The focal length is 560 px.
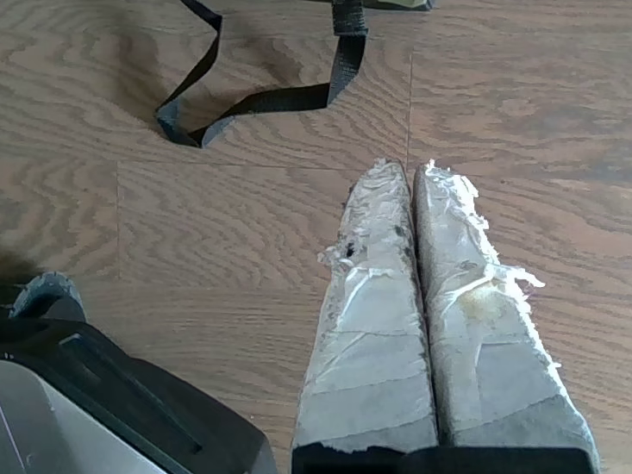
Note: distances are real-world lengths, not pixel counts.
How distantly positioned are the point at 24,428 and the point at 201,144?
1.003ft

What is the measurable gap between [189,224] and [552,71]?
406 millimetres

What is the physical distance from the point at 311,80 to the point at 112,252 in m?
0.280

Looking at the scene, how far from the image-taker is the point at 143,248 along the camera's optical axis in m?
0.604

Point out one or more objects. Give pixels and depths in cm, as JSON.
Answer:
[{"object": "strap", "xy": [254, 98], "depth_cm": 56.4}]

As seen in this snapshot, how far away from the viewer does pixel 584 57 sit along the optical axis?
0.528 meters

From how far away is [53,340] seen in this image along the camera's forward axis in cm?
38.4

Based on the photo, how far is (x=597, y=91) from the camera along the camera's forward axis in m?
0.531

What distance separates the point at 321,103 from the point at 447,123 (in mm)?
129

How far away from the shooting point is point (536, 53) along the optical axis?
532 mm

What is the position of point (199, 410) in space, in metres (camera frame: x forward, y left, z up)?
(0.521, 0.106, -0.159)

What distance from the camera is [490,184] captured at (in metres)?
0.556

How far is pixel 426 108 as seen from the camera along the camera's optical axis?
551mm

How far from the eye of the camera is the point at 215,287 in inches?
23.72

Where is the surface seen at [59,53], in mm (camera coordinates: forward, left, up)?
(582, 264, 191)
